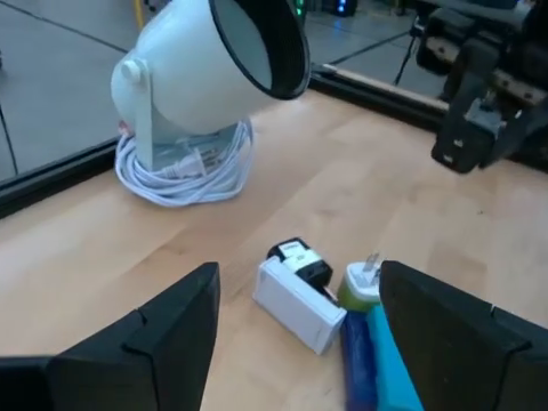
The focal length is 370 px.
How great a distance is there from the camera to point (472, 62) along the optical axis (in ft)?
0.966

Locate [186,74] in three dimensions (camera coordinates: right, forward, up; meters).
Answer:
(-0.062, 0.261, 0.092)

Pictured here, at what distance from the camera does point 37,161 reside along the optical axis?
1.762 m

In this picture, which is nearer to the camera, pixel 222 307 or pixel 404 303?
pixel 404 303

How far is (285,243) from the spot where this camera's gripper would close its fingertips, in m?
0.162

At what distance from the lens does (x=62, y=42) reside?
3.169m

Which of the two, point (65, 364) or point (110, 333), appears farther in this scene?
point (110, 333)

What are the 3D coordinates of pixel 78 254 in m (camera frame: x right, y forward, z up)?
(-0.146, 0.271, -0.036)

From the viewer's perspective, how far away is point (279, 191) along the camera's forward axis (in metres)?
0.381

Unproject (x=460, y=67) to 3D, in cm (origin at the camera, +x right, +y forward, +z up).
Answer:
(15.4, 30.8, 11.4)

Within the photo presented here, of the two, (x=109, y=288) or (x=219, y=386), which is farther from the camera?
(x=109, y=288)

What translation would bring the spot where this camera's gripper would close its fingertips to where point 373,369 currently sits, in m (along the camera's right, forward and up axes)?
(0.052, 0.109, -0.077)

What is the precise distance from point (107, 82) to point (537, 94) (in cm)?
288.1

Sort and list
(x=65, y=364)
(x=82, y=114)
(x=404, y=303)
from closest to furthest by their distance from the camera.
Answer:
(x=65, y=364) < (x=404, y=303) < (x=82, y=114)

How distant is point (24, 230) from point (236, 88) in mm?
197

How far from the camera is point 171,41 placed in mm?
257

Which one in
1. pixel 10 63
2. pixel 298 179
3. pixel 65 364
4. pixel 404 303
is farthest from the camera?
pixel 10 63

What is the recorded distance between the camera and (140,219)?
312 millimetres

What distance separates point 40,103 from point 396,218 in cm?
252.0

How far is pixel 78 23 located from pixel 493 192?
436.0cm

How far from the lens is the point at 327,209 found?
371mm

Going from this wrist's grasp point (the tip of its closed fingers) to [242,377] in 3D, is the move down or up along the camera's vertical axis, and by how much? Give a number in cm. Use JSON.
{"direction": "down", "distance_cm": 8.2}

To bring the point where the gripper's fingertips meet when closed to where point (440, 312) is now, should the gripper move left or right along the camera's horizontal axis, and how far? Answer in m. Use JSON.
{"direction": "right", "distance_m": 0.027}

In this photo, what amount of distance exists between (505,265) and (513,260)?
0.016 meters

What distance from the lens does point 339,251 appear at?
1.060ft

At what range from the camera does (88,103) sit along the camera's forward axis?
2.347 m

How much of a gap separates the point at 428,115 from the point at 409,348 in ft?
1.873
